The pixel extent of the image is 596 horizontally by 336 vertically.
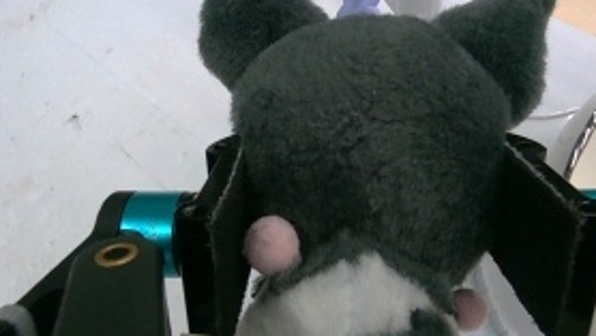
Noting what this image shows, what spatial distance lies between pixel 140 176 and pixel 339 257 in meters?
0.238

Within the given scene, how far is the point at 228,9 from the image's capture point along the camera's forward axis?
0.093 metres

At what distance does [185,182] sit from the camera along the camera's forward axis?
0.922ft

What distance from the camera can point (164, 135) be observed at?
0.298 m

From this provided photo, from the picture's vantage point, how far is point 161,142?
0.973 feet

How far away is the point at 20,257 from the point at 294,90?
0.263m

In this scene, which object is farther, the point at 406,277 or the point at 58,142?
the point at 58,142

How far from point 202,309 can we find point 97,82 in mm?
292

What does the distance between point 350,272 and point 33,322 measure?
0.045 meters

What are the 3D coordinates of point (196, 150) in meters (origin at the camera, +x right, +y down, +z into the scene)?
(-0.062, -0.011, 0.289)

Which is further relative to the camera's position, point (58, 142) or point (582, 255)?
point (58, 142)

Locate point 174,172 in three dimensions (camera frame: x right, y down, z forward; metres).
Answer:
(-0.074, 0.002, 0.285)

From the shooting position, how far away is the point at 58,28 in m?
0.357

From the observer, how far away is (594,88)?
267 mm

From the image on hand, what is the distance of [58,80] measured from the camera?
13.14 inches

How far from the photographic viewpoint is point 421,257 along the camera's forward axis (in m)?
0.077

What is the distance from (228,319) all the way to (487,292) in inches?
7.04

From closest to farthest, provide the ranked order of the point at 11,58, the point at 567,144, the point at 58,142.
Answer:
the point at 567,144 → the point at 58,142 → the point at 11,58

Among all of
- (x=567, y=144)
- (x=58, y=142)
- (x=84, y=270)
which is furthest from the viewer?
(x=58, y=142)

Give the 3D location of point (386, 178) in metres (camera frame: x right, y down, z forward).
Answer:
(0.014, 0.002, 0.074)

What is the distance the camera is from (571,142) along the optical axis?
0.176 metres

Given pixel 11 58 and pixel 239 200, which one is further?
pixel 11 58
